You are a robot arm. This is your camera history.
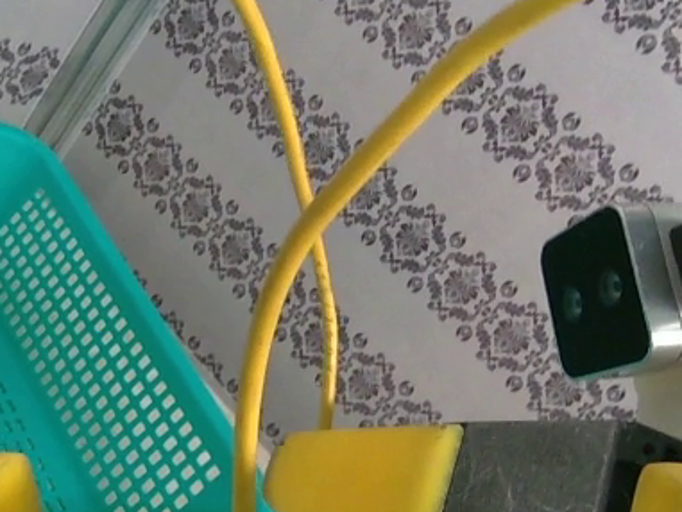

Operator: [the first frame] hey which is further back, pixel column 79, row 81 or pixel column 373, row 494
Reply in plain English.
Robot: Pixel column 79, row 81 is farther.
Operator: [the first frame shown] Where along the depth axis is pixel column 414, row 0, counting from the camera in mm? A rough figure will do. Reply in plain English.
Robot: Roughly 590mm from the viewpoint.
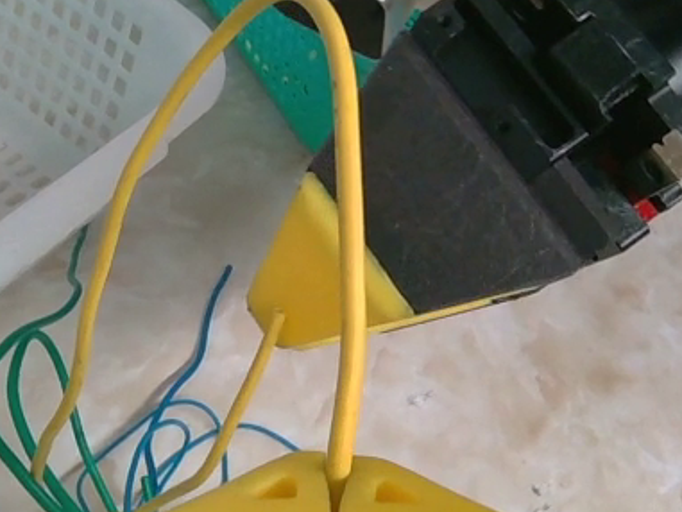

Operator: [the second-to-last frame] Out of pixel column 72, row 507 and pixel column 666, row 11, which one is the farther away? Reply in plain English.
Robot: Pixel column 666, row 11.
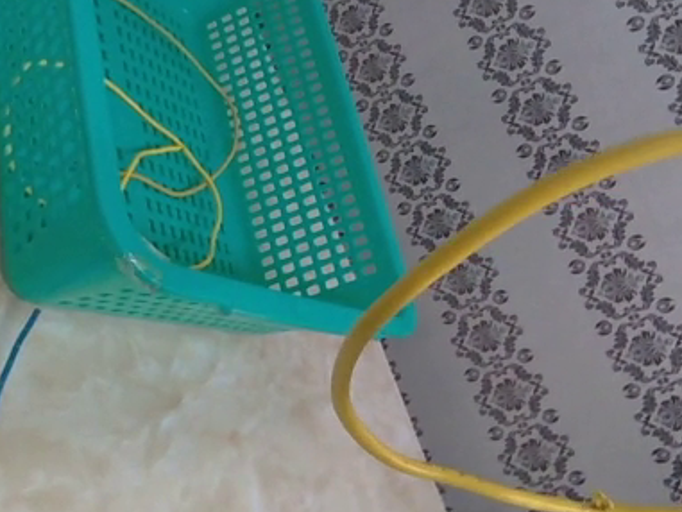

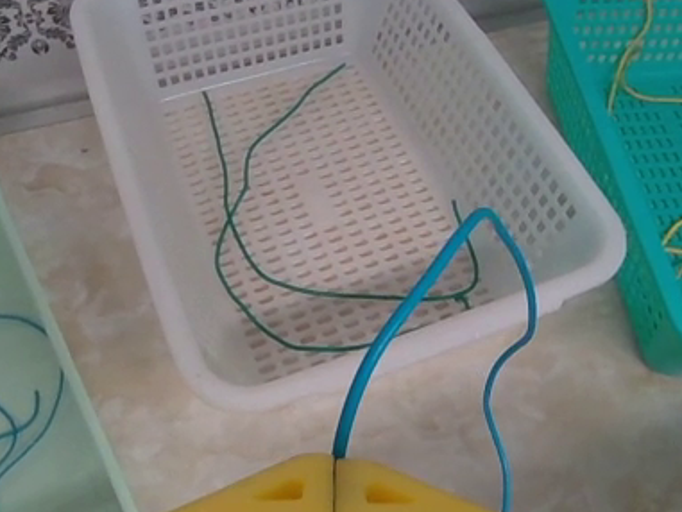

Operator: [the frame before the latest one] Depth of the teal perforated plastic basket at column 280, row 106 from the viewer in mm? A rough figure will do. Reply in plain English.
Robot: 523mm.
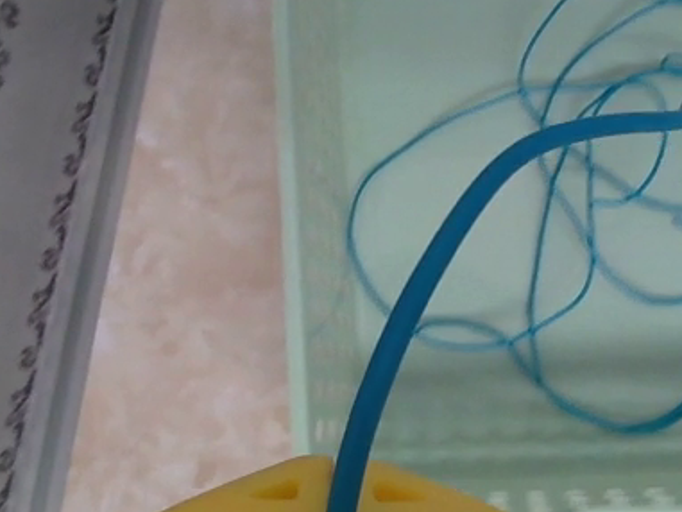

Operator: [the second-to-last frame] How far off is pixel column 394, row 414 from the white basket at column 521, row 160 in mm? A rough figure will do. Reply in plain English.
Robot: Just about 183mm.
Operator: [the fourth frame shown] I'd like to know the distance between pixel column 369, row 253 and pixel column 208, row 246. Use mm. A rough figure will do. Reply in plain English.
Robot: roughly 115mm
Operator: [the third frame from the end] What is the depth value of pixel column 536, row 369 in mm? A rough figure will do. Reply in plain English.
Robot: Approximately 665mm.
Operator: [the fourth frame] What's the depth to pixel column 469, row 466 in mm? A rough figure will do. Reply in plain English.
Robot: 436mm.
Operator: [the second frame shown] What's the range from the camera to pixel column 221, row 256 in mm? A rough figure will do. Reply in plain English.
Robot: Somewhere near 357mm.
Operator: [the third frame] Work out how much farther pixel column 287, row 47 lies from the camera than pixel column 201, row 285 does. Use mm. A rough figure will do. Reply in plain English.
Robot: Around 260mm deeper.
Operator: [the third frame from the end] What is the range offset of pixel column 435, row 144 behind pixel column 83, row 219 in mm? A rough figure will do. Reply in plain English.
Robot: It's 433mm farther away.
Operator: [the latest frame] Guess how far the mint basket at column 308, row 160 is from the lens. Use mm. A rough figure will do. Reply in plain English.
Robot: About 292mm.
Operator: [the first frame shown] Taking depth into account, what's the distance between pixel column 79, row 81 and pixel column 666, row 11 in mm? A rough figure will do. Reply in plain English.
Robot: Around 537mm, point to point.
